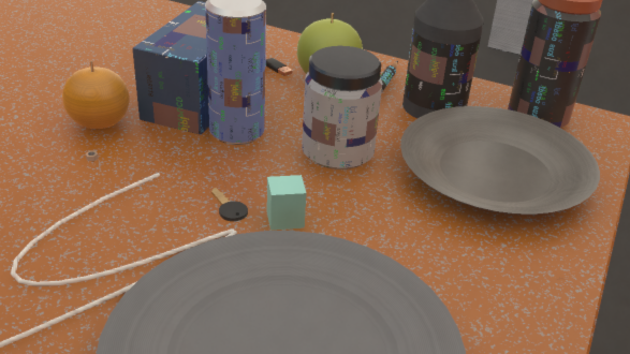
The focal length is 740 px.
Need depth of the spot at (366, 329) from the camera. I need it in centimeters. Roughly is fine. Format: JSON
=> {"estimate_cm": 51}
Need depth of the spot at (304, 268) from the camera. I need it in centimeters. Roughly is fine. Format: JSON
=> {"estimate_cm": 56}
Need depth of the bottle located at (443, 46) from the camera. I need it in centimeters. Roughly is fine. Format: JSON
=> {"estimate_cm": 72}
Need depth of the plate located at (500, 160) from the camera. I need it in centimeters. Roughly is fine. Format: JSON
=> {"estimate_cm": 71}
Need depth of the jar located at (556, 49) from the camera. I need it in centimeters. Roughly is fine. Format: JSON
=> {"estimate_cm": 71}
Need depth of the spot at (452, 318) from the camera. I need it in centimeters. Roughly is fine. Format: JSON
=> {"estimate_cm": 51}
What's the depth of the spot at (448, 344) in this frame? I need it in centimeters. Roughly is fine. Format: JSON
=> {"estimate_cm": 49}
